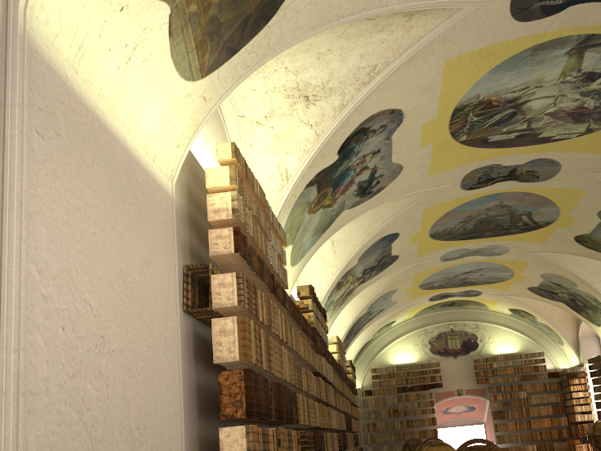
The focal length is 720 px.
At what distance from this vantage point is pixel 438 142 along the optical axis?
582 inches

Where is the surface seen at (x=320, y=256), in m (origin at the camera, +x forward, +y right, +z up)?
(18.99, 0.53, -0.83)

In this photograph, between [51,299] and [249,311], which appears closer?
[51,299]

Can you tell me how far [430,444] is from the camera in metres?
12.1

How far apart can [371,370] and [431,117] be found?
77.6ft

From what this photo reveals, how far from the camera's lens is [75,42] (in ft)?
16.8

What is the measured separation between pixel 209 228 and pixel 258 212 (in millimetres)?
660

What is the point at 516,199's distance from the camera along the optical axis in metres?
19.7

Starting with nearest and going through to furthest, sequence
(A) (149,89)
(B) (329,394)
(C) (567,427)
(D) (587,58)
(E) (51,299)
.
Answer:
(E) (51,299), (A) (149,89), (D) (587,58), (B) (329,394), (C) (567,427)

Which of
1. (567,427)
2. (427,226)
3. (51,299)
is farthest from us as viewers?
(567,427)

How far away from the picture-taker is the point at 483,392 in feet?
115

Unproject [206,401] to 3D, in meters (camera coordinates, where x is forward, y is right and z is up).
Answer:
(8.05, -1.05, -1.96)

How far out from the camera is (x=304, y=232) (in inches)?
550

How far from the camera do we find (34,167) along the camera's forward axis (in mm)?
4355

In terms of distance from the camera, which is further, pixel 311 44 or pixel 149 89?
pixel 311 44

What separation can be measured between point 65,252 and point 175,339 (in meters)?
2.38

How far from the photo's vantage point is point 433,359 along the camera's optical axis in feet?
118

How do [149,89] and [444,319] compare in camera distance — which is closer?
[149,89]

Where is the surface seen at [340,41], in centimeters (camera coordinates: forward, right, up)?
(1022, 56, 257)

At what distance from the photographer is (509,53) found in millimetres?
11938

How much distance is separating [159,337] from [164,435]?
2.77 feet

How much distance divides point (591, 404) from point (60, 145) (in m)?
32.4

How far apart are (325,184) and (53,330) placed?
30.0 ft
